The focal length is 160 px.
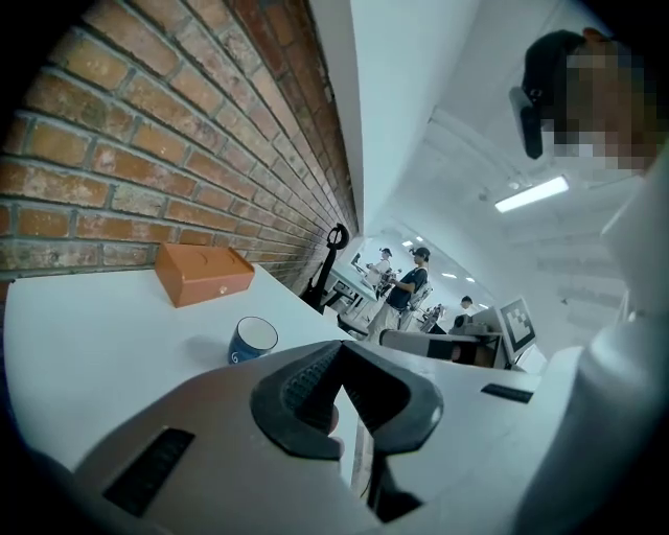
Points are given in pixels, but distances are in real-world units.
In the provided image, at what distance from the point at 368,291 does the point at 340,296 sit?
59.3 cm

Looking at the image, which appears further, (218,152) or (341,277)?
(341,277)

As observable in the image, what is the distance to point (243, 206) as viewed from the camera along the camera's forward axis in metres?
0.430

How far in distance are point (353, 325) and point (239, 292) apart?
2.456ft

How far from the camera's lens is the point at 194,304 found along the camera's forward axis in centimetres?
28.1

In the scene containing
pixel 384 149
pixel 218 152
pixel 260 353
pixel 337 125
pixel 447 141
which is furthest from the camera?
pixel 447 141

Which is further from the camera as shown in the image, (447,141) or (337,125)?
(447,141)

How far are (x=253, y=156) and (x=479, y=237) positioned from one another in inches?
141.07

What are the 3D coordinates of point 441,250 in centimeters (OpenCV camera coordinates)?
(201.3, -29.2, 272.2)

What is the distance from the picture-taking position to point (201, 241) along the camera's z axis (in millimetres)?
360

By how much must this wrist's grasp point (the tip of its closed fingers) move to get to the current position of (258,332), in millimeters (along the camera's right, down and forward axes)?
(-146, 65, 136)

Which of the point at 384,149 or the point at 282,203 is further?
the point at 384,149

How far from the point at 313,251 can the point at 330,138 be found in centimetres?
89.3

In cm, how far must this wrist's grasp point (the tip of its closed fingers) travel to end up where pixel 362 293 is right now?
175.2

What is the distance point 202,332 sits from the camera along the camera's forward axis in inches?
9.65

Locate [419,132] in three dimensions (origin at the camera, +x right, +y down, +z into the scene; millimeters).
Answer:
(874, -1425, 1266)

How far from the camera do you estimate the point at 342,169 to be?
0.832m

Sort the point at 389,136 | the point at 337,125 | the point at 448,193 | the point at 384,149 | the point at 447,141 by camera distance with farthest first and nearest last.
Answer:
1. the point at 448,193
2. the point at 447,141
3. the point at 384,149
4. the point at 389,136
5. the point at 337,125

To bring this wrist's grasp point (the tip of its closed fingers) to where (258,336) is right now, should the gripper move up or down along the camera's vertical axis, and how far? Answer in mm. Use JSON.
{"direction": "down", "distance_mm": 69}

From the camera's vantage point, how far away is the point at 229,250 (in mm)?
466

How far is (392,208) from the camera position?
2.822 metres

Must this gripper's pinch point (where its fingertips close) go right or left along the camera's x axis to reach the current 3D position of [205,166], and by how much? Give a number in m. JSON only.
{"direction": "left", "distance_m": 0.301}

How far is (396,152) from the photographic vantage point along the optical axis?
3.361 feet

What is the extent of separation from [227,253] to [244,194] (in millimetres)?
191

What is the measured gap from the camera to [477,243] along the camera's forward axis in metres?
2.442

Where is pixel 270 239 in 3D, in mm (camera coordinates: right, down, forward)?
(-306, -116, 677)

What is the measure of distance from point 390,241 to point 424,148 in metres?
2.152
